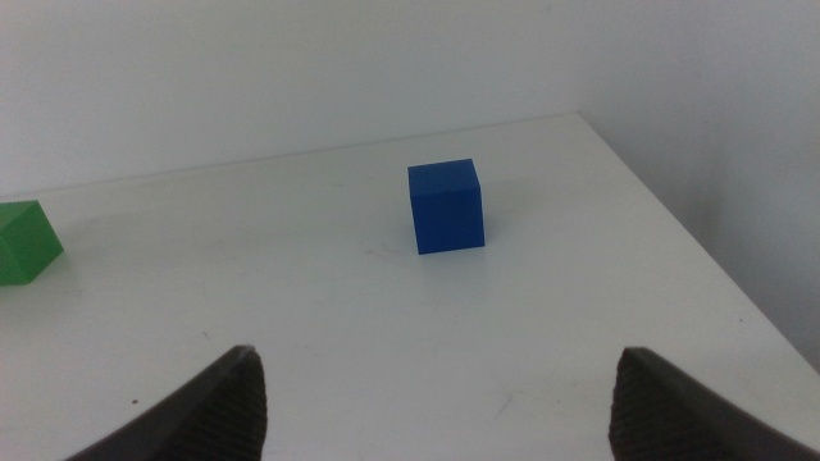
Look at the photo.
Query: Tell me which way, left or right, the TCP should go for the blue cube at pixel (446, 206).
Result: right
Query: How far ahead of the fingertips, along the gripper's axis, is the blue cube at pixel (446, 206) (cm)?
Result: 29.3 cm
